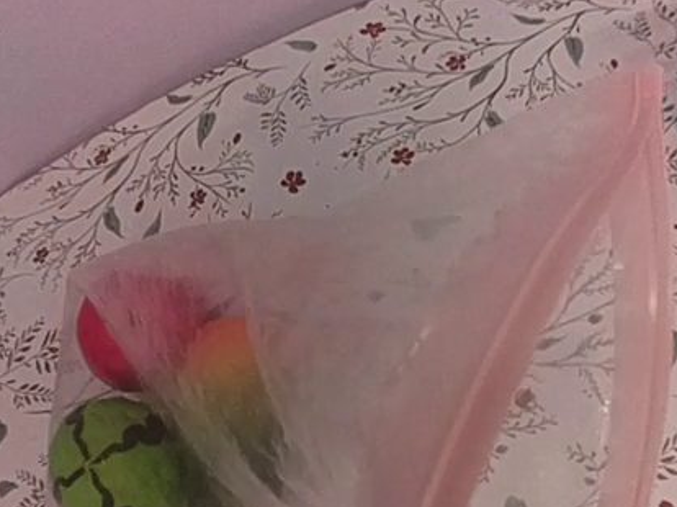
Which is farther from the spot the photo was taken from, the spot at (170, 100) or the zipper located at (648, 324)? Reply in plain English.
The spot at (170, 100) is farther.
Is it the case that the zip-top bag located at (370, 340) is closer to the camera than the spot at (262, 136)?
yes
Between the red apple located at (125, 334) and the spot at (484, 272), how far is it? Reply in plain English.
That's roughly 9.1 inches.
Estimate how far from the lens the red apple located at (125, 334) is. Reply in plain English.
Estimated at 13.6 inches.
How far off is the spot at (322, 417) from whoever took this picture? Reply in plain English.
That's 12.1 inches.
